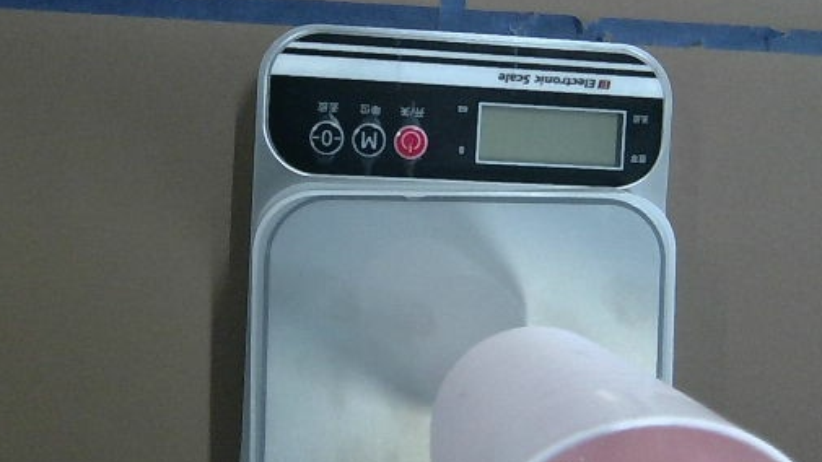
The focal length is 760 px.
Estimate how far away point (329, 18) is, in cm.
27.8
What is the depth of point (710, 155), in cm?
29.7
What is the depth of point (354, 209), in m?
0.25
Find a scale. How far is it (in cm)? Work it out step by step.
Pixel: (461, 187)
Endpoints: (250, 286), (673, 303)
Span in the image = √((673 - 250)² + (303 - 286)²) = 423 px
True span ≈ 14.3 cm
Depth = focal length · true span / span in the image = 760 · 14.3 / 423 = 25.7 cm
